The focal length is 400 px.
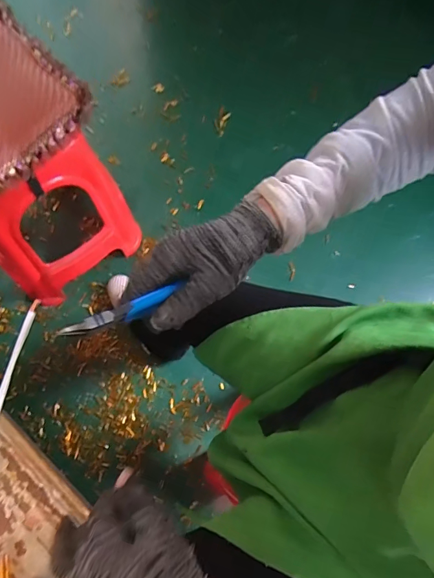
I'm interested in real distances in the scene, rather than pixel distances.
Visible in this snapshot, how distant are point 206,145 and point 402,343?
1133 mm

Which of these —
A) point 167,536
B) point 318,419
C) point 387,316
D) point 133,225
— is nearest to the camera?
point 167,536

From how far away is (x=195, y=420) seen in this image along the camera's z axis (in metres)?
1.070

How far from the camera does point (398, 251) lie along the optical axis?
4.396 feet

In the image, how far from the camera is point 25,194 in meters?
0.865

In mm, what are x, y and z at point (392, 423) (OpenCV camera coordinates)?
(176, 136, 390)

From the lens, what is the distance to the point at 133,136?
1.374 m

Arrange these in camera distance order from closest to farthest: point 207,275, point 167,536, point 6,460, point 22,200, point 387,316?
point 167,536 → point 207,275 → point 6,460 → point 387,316 → point 22,200

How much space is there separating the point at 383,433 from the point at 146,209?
3.419 feet

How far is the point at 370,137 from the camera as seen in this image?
0.363 meters

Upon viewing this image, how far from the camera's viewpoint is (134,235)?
1236 mm

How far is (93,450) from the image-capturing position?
1020 mm

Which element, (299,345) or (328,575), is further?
(299,345)

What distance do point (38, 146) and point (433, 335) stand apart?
73.1 centimetres

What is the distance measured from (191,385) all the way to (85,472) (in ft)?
1.228

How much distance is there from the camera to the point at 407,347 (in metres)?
0.455

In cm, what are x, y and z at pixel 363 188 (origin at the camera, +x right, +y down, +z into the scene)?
(12.8, -8.1, 38.4)

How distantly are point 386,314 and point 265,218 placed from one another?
27.8 centimetres

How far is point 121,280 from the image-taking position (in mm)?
1155

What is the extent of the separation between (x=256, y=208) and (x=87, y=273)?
37.38 inches

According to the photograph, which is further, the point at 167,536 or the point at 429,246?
the point at 429,246

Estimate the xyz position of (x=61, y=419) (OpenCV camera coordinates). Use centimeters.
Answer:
(-43.1, 36.6, 105.6)
